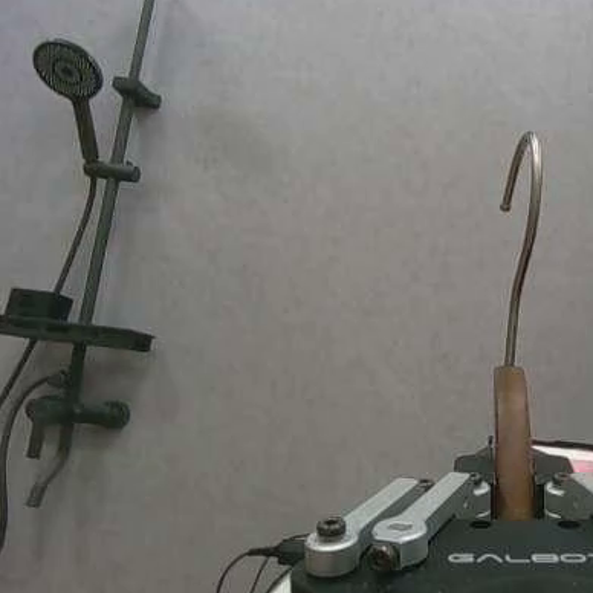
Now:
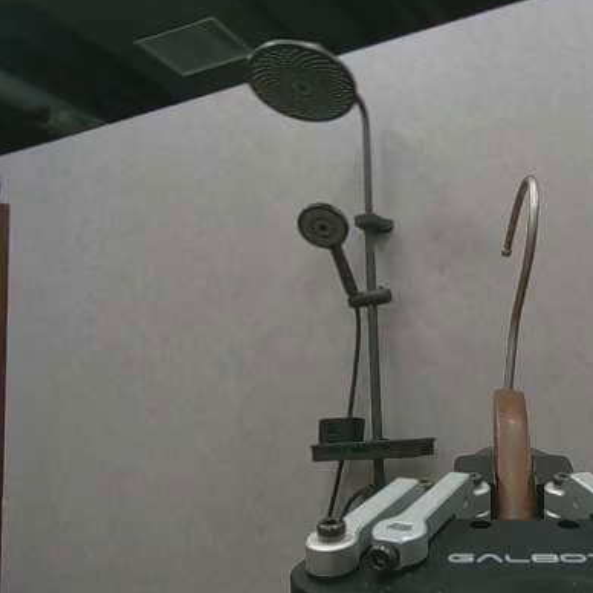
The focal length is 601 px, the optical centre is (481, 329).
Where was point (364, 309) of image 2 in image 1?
[102, 181]
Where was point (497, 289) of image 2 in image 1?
[260, 200]
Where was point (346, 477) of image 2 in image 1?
[36, 359]
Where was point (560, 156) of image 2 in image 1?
[356, 89]
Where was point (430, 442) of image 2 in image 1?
[147, 338]
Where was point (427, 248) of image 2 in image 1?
[194, 138]
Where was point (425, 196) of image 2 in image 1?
[205, 83]
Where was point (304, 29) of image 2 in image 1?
out of view
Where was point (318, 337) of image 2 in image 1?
[36, 199]
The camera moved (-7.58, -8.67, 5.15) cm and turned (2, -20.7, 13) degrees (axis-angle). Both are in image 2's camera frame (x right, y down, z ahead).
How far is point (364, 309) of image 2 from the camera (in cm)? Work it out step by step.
In image 1: (102, 181)
Lens distortion: small
With the camera's turn undone = (102, 181) rotated by (-2, 20.7, -13) degrees = (341, 276)
Disparity in y = 276 - 309 = -33 px
Pixels from centre = 276 - 329 = -53 px
Depth = (focal length · move down - pixels from centre · move ahead) / disparity = (601 · (-8.67) - (-53) · 5.15) / (-33) = (-5210.67 - (-272.95)) / (-33) = -4937.72 / (-33) = 149.6 cm
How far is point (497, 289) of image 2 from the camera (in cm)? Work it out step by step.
In image 1: (260, 200)
Lens distortion: small
With the camera's turn undone = (260, 200) rotated by (-2, 20.7, -13) degrees = (466, 255)
Disparity in y = 255 - 289 = -34 px
Pixels from centre = 255 - 329 = -74 px
Depth = (focal length · move down - pixels from centre · move ahead) / disparity = (601 · (-8.67) - (-74) · 5.15) / (-34) = (-5210.67 - (-381.1)) / (-34) = -4829.57 / (-34) = 142.0 cm
